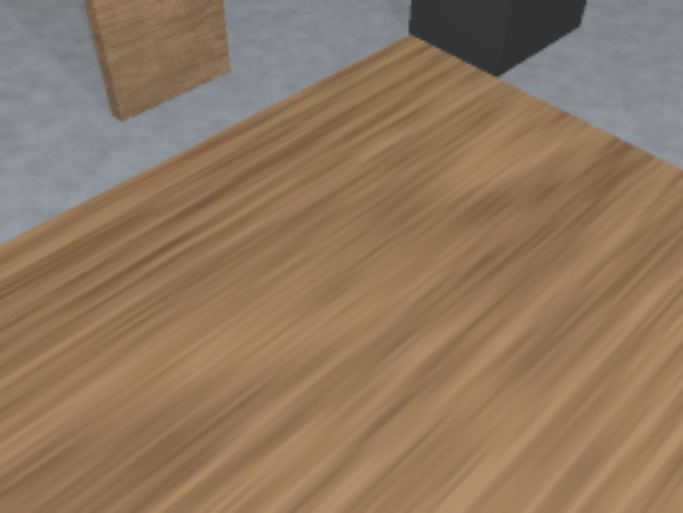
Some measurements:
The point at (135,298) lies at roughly 22.8 cm from the camera.
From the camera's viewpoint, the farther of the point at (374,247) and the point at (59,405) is the point at (374,247).
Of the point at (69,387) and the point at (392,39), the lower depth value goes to the point at (69,387).
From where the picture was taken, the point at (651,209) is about 26.5 cm away.
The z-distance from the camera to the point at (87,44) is 219.3 cm.
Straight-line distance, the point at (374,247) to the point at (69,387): 10.0 cm.
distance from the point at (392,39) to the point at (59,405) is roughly 218.8 cm
